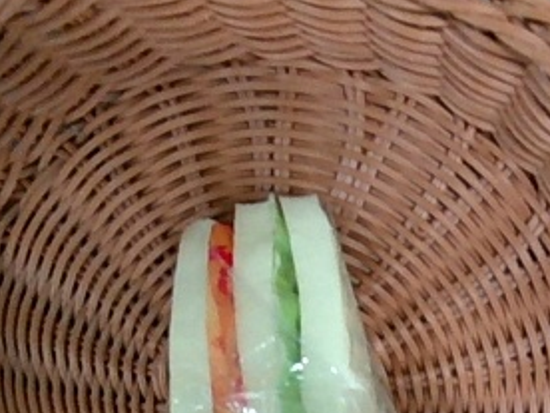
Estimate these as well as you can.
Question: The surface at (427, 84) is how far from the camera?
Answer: 23.0 centimetres

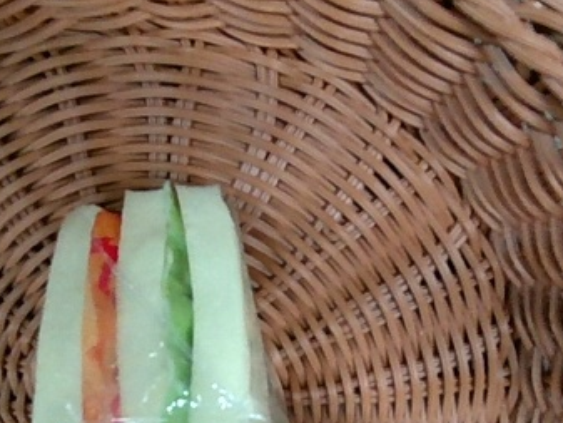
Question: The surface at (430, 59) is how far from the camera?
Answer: 15.4 centimetres

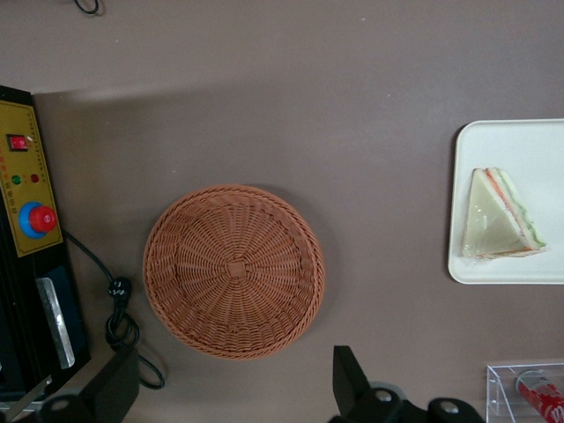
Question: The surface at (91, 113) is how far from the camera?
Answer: 57.0 centimetres

